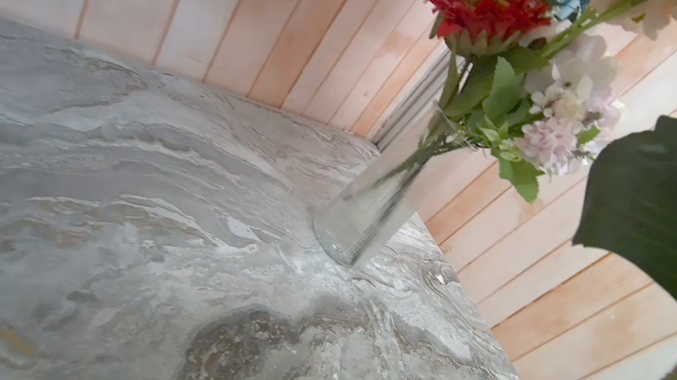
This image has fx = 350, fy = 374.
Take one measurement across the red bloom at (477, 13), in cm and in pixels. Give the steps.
Actual span ≈ 8.3 cm
Edge pixels: (441, 21), (541, 1)
Span in pixels = √((541 - 441)² + (21 - 1)²) = 102 px
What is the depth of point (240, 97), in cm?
49.2
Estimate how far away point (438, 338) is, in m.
0.479
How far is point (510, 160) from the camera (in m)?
0.273
